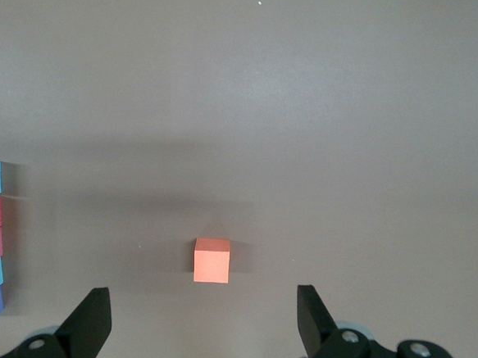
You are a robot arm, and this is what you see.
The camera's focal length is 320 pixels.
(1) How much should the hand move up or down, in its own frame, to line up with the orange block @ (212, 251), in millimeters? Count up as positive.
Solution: -115
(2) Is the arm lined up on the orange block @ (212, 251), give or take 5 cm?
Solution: no
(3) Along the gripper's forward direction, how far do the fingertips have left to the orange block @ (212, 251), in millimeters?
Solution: 380
